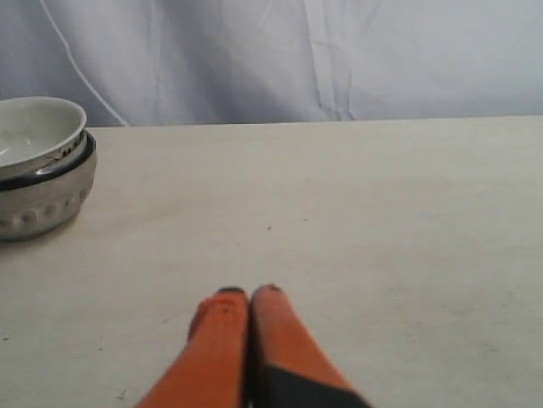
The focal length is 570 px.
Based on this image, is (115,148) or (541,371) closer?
(541,371)

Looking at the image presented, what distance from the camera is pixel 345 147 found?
25.17 inches

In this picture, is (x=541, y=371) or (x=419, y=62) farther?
(x=419, y=62)

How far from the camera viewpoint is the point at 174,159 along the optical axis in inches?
23.73

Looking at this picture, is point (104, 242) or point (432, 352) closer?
point (432, 352)

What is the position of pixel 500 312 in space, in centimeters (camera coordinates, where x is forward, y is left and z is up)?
(40.9, -15.7, -7.4)

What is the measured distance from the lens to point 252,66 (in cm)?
72.5

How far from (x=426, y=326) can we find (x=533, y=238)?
0.519 ft

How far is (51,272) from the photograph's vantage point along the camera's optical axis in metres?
0.431

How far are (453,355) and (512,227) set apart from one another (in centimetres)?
17.6

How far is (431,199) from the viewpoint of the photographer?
0.541 meters

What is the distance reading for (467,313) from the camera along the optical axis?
0.406 m

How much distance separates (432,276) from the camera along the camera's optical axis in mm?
439

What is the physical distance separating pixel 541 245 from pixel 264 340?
44.4 cm

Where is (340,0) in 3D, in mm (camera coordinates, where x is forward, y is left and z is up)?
(693, -85, 248)

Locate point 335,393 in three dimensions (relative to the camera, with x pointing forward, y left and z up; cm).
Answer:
(7.9, -0.8, -2.5)

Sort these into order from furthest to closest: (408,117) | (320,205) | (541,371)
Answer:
(408,117) > (320,205) > (541,371)

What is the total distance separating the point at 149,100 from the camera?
28.85 inches

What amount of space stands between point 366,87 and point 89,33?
35.9cm

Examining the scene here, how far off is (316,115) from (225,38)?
0.529ft

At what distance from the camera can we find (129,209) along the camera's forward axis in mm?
513

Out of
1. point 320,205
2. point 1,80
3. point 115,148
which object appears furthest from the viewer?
point 1,80

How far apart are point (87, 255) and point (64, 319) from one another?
0.073 meters
